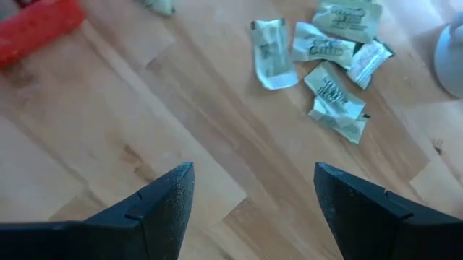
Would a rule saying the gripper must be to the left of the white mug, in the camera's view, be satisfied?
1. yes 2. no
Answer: 1.
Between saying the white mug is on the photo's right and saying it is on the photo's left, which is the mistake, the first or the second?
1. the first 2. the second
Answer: 2.
